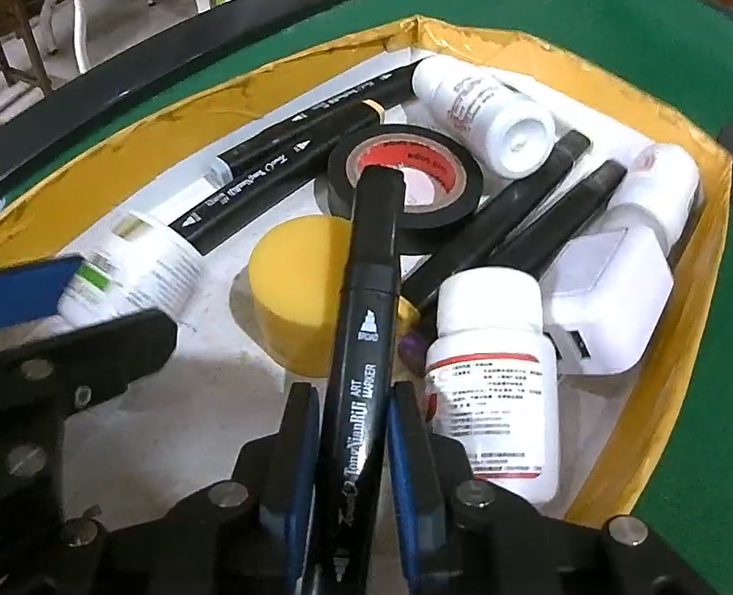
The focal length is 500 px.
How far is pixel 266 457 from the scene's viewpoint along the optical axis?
0.308ft

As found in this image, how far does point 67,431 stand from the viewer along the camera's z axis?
134mm

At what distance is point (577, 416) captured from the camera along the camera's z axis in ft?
0.48

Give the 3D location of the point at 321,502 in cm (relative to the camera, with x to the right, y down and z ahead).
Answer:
(-1.0, 4.5, 10.3)

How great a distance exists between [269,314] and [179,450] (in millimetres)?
51

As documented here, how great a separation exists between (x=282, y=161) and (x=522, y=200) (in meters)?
0.10

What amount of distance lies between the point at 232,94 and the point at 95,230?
0.08 meters

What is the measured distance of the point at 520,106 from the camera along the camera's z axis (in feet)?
0.56

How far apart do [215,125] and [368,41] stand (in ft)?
0.31

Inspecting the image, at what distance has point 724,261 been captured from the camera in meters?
0.20

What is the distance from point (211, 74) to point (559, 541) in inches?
10.82

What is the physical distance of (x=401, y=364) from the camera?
152 mm

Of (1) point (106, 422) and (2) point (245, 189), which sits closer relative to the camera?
(1) point (106, 422)

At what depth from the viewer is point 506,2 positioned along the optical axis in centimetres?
34.3

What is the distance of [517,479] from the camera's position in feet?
0.34

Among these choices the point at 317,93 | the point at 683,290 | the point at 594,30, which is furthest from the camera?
the point at 594,30

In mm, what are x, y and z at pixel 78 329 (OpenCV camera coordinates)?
(-68, 9, 104)

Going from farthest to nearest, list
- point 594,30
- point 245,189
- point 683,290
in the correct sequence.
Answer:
point 594,30 → point 245,189 → point 683,290

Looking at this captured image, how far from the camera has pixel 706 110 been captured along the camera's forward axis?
27.9 cm

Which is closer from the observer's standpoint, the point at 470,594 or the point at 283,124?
the point at 470,594

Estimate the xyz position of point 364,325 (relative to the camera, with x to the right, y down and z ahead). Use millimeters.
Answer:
(-1, 6, 116)

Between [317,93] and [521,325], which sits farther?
[317,93]

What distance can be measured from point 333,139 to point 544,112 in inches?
3.35
